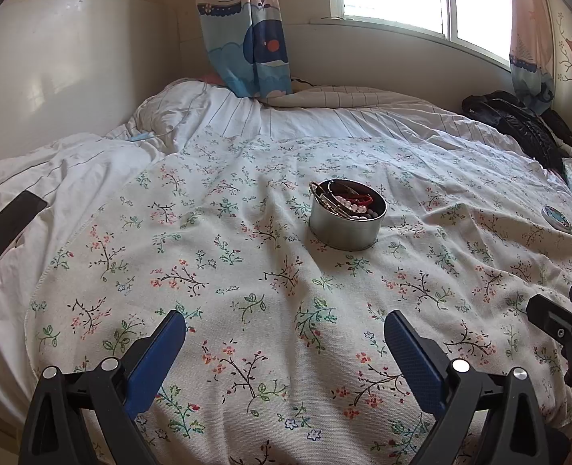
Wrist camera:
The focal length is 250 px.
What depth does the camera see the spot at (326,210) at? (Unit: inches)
11.3 inches
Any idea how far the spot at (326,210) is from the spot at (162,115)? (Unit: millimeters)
655 millimeters
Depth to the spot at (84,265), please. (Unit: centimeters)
20.8 centimeters
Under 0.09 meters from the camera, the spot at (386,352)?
nope
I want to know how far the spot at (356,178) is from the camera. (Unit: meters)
0.435 meters
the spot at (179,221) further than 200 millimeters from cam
yep
